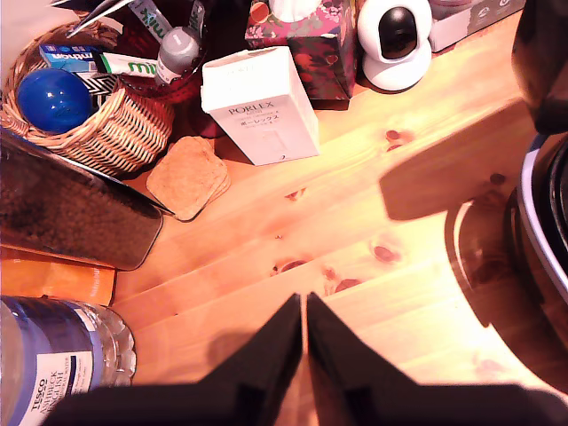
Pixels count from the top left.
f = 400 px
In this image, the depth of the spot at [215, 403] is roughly six centimetres.
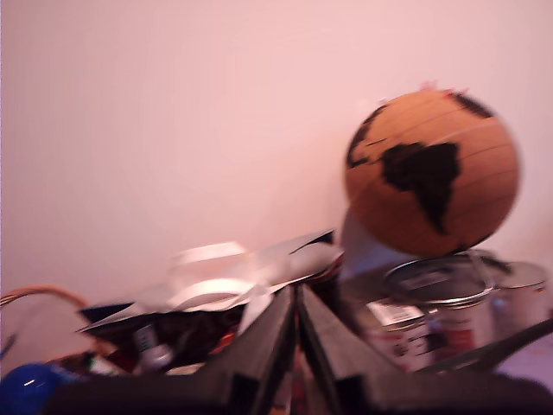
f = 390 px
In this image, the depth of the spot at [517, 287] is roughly fifty-four centimetres.
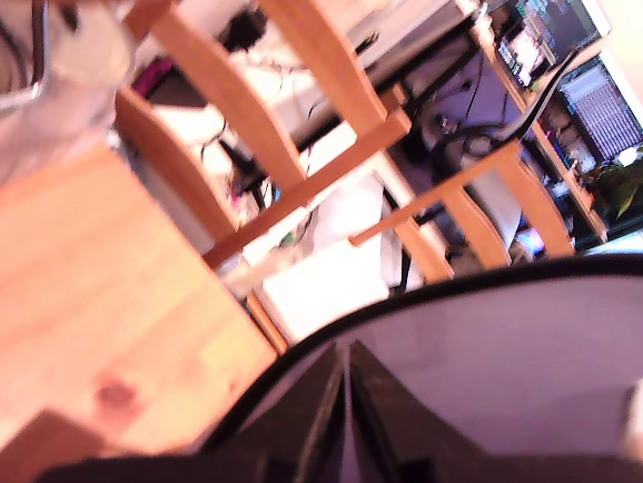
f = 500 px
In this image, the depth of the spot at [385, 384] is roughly ten centimetres.
